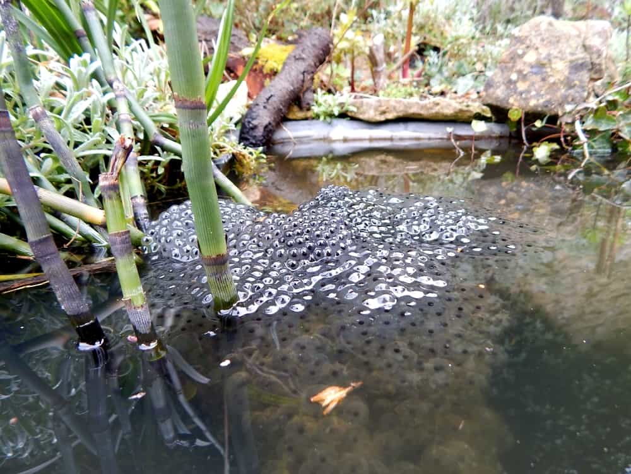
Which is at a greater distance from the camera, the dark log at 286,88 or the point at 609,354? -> The dark log at 286,88 is farther.
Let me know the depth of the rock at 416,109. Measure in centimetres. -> About 63.8 centimetres from the camera.
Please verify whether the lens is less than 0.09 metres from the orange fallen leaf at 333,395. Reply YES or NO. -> NO
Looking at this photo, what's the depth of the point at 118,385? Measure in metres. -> I'd estimate 0.215 metres.
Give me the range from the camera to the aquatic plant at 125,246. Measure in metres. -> Its depth is about 0.213 metres.
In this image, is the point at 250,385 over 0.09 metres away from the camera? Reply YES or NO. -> YES
